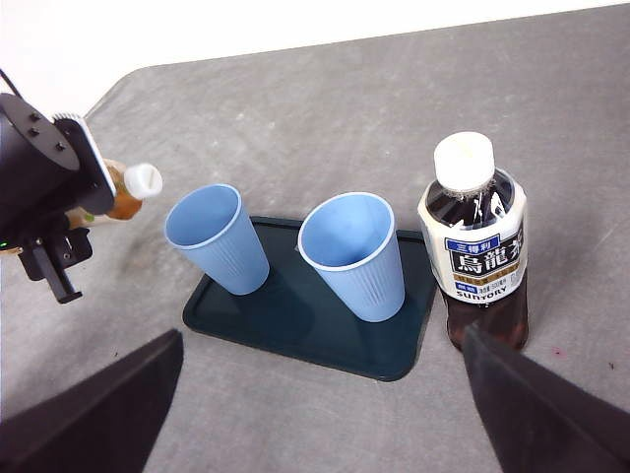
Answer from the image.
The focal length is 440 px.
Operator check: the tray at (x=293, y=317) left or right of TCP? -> left
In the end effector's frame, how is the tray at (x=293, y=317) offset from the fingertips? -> 3.0 cm to the left / 16.9 cm down / 28.5 cm forward
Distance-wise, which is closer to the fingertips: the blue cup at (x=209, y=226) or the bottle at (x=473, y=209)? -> the bottle
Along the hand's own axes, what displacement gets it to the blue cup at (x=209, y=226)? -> 12.2 cm to the left / 9.1 cm down / 34.2 cm forward
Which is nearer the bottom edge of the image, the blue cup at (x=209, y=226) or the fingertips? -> the fingertips
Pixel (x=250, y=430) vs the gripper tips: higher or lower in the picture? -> lower
